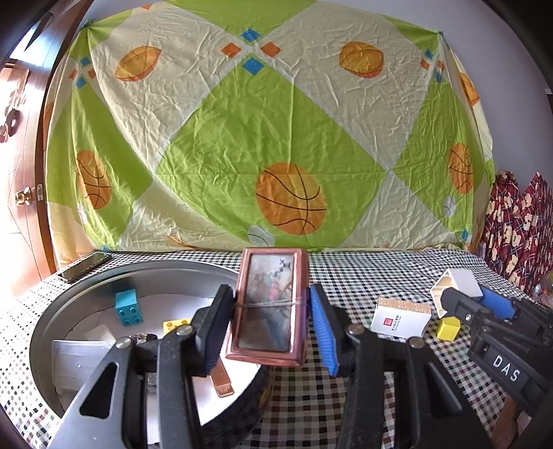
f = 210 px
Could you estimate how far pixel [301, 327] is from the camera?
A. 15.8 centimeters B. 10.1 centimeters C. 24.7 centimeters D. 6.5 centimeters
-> B.
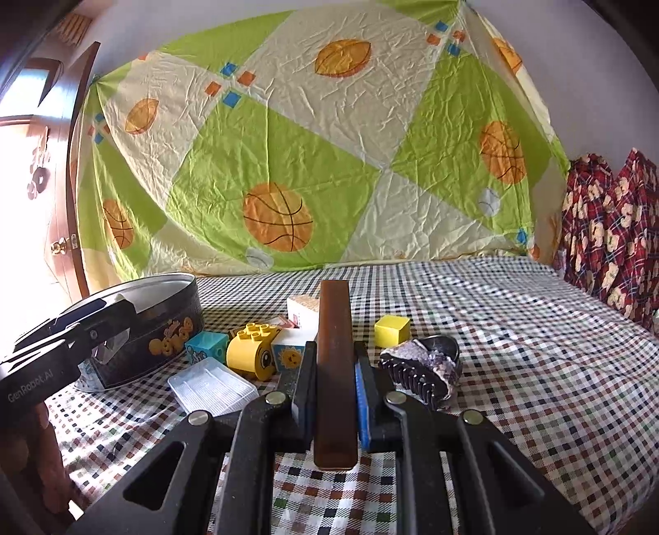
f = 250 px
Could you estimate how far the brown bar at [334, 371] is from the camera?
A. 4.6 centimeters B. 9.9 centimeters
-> B.
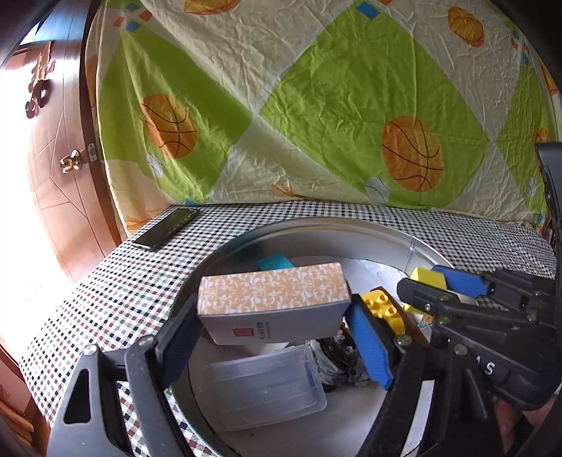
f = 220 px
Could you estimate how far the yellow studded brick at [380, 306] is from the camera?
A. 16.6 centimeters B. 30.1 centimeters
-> A.
